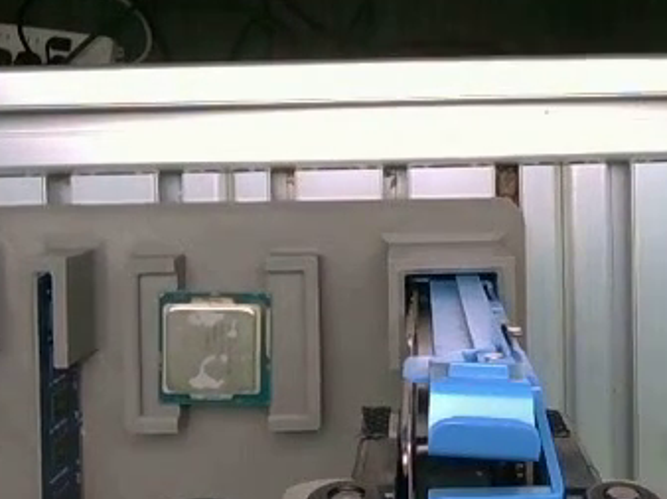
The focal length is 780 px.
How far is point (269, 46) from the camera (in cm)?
111.1
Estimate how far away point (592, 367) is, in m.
0.28
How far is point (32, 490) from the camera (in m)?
0.27
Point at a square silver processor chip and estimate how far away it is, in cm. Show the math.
Position in the image: (214, 348)
Edges: (158, 349), (269, 349)
Span in the image = 269 - 158 = 111 px
Real span ~ 3.6 cm
Distance from the camera = focal length * real span / span in the image = 780 * 3.6 / 111 = 25.3 cm
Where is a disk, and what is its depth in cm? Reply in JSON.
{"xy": [482, 415], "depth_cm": 12.7}
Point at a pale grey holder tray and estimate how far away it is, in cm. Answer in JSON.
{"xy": [332, 245], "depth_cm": 27.0}
